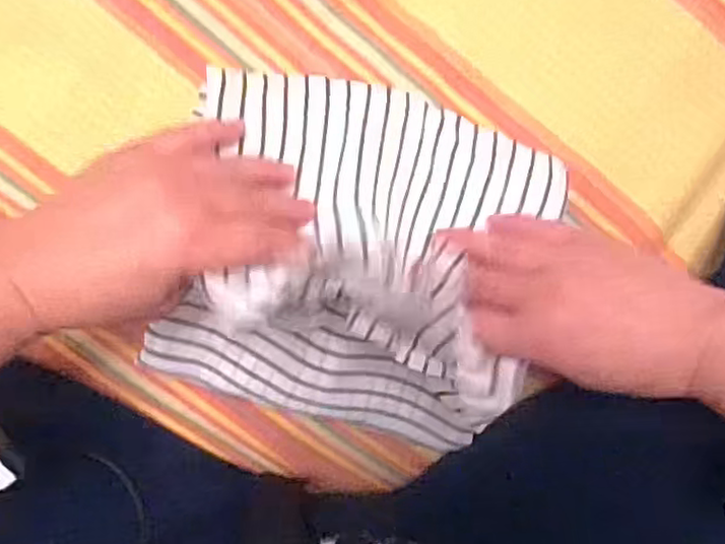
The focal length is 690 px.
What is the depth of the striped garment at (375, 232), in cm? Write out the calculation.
Endpoints: (195, 112), (566, 197)
Actual size ≈ 21.4 cm
Apparent size = sqrt((566 - 195)^2 + (197 - 112)^2) = 381 px
Depth = focal length * actual size / apparent size = 690 * 21.4 / 381 = 38.8 cm
